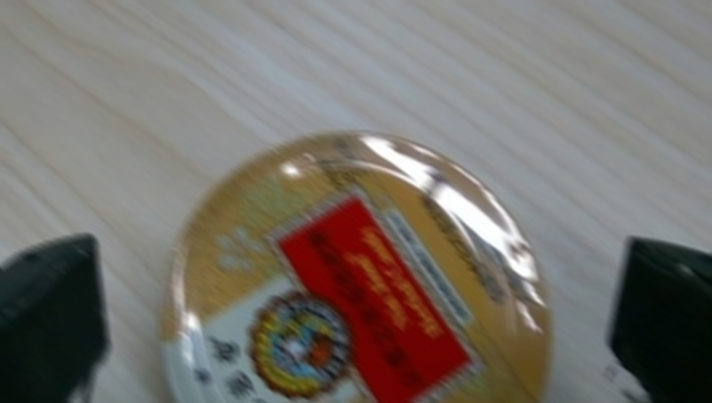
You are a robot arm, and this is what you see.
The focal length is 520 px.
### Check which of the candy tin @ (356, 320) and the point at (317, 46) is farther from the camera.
The point at (317, 46)

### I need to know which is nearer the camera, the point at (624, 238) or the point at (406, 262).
The point at (406, 262)

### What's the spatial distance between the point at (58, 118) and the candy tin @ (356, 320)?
9.0 cm

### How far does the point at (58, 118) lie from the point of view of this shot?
12.4 cm

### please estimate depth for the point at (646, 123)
14.5 cm

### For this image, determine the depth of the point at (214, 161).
12.6 cm

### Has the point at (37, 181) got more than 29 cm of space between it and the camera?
No

